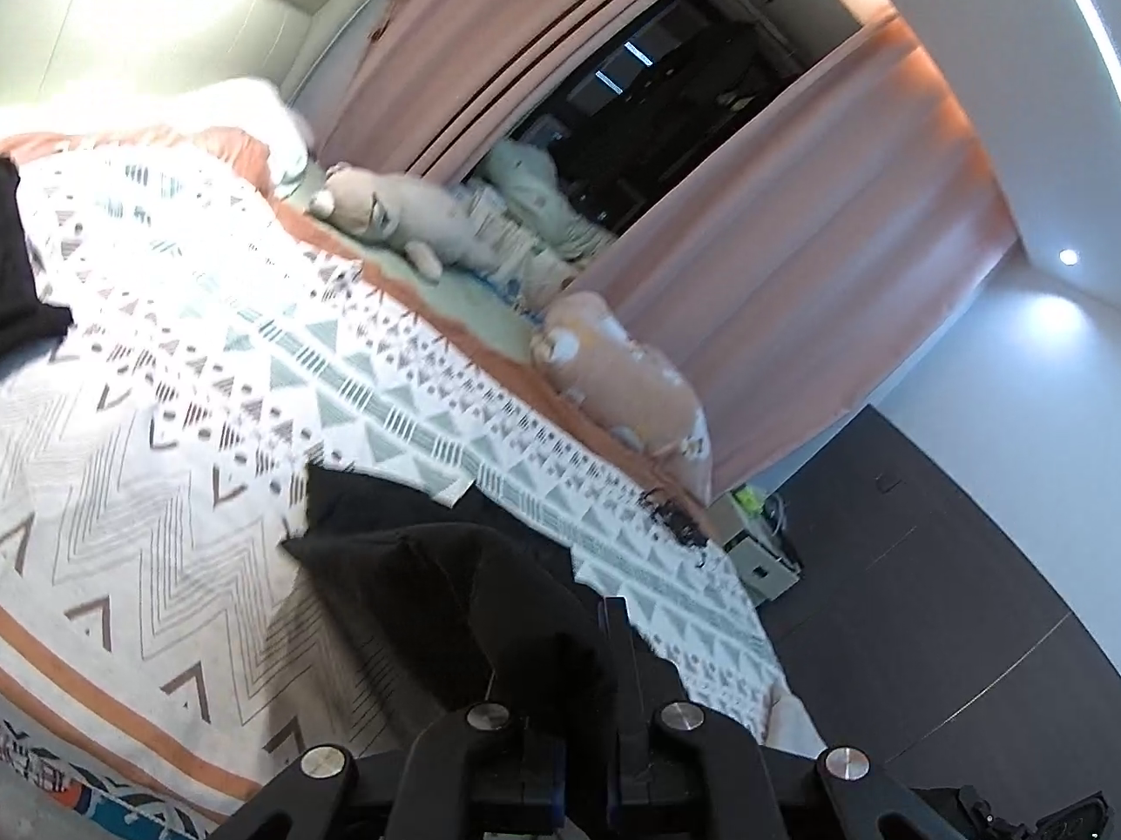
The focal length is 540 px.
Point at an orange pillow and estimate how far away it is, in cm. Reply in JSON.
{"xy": [626, 381], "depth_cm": 133.6}
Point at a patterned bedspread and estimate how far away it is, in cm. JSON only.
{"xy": [172, 407], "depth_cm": 39.9}
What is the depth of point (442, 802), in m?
0.060
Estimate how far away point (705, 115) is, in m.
1.813
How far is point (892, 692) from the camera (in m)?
1.450
